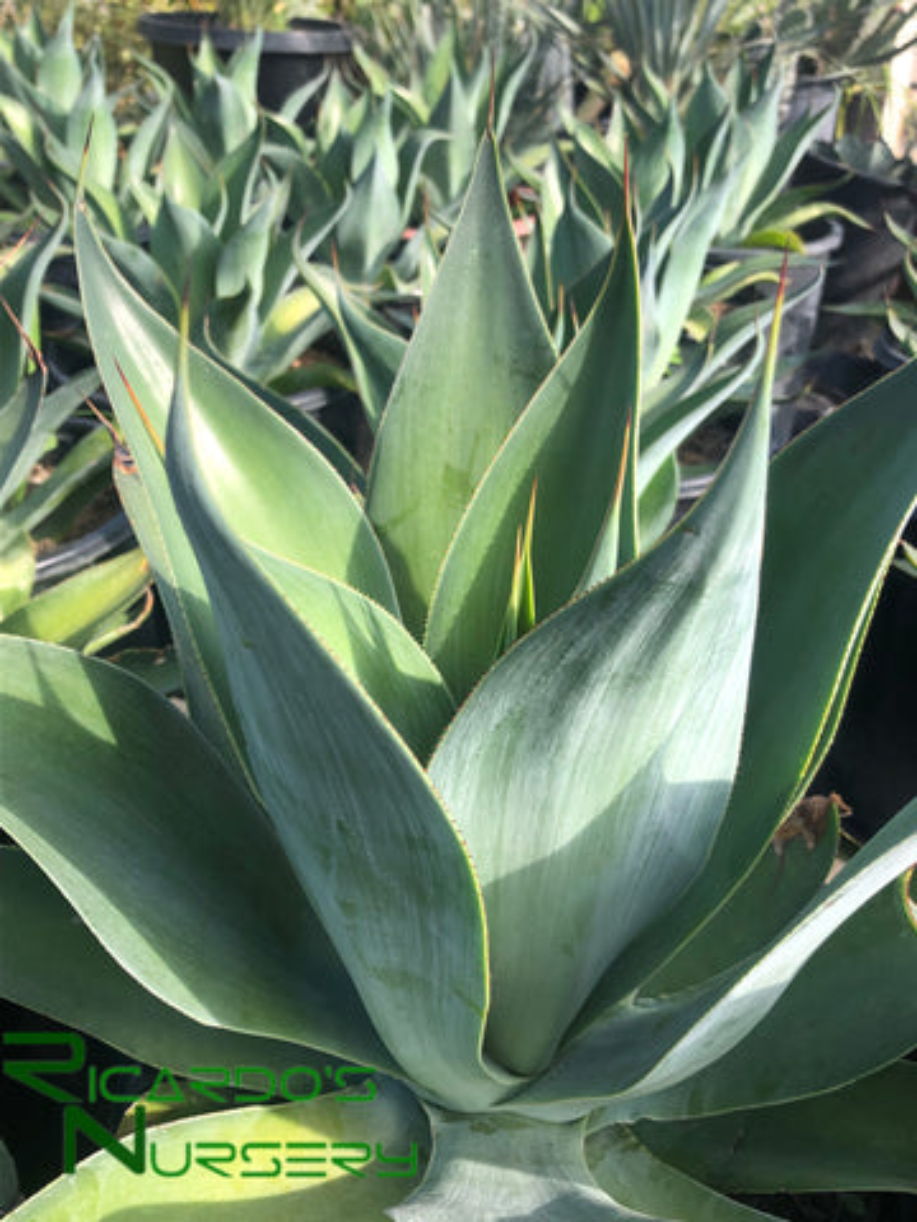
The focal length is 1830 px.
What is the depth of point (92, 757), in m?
0.863
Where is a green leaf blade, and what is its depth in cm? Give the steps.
Location: (464, 390)
Edges: (408, 625), (490, 141)
Size in the image = sqrt((490 - 408)^2 + (625 - 141)^2) = 491 px
True size: about 24.7 cm
Distance = focal length * true size / size in the image = 1830 * 24.7 / 491 = 92.1 cm
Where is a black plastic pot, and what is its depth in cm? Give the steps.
Location: (276, 59)
Edges: (143, 36), (350, 62)
Size in the image = sqrt((350 - 143)^2 + (62 - 36)^2) = 209 px
True size: about 39.8 cm
Distance = focal length * true size / size in the image = 1830 * 39.8 / 209 = 348.5 cm
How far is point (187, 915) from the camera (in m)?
0.853
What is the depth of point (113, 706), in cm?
87.8
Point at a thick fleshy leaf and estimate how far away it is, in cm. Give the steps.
Location: (347, 810)
Edges: (174, 408), (485, 1095)
Size in the image = sqrt((485 - 174)^2 + (1095 - 408)^2) = 754 px
True size: about 31.5 cm
Distance = focal length * true size / size in the image = 1830 * 31.5 / 754 = 76.5 cm
